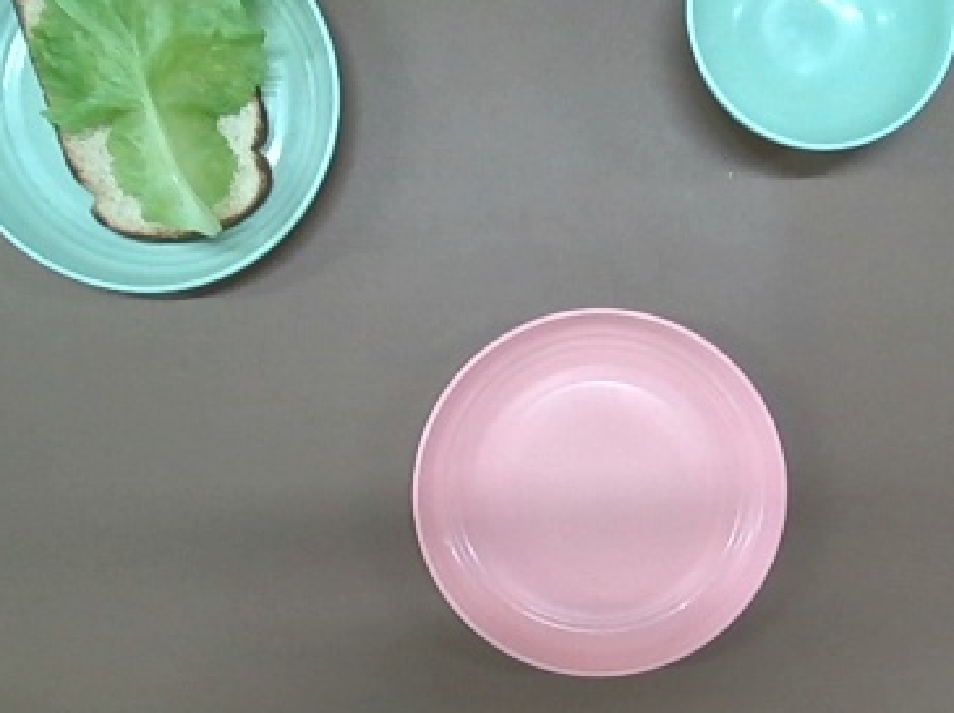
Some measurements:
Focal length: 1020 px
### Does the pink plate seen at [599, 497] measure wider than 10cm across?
Yep

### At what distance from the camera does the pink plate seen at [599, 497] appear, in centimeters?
It's about 55.9cm away.

